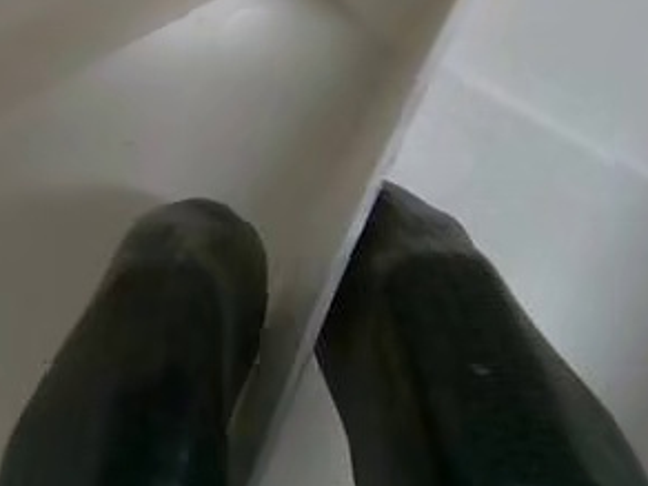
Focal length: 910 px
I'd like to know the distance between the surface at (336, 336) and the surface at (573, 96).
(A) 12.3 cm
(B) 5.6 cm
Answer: B
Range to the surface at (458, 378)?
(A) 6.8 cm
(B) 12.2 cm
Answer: A
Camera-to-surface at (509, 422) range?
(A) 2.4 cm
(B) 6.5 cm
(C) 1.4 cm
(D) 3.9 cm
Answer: B
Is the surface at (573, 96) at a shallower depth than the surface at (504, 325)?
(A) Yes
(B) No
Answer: B
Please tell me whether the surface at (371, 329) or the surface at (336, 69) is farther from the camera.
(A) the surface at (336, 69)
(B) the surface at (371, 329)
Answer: A
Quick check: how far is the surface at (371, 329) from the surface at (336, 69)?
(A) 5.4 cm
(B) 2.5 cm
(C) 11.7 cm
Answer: A
